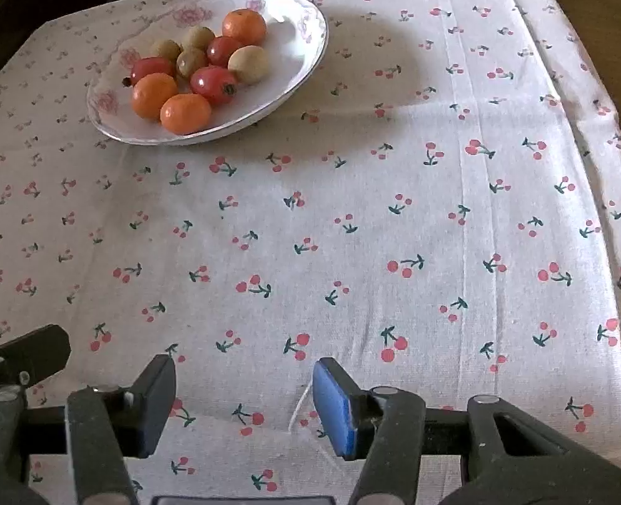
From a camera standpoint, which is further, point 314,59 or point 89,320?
point 314,59

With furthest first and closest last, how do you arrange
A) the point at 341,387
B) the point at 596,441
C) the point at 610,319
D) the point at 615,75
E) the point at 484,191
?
the point at 615,75, the point at 484,191, the point at 610,319, the point at 596,441, the point at 341,387

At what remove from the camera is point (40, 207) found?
11.99 inches

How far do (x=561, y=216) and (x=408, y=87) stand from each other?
136 millimetres

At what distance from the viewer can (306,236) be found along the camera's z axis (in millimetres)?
258

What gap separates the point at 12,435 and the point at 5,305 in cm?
25.4

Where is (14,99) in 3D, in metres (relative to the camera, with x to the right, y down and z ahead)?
(-0.300, -0.162, 0.390)

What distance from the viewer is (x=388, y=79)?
0.310m

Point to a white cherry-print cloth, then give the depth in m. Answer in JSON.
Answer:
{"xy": [364, 213], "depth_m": 0.260}

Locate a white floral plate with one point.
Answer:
[295,75]

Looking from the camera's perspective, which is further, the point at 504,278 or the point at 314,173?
the point at 314,173

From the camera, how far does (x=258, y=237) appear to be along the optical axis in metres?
0.263

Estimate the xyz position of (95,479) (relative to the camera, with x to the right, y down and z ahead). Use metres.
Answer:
(-0.031, 0.034, 0.058)

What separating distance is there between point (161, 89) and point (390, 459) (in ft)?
0.963

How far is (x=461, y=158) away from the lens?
10.48 inches

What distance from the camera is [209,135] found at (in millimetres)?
267

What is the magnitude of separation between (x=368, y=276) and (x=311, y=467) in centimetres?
9.9

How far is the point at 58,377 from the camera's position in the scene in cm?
23.4

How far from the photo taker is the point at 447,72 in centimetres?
30.4
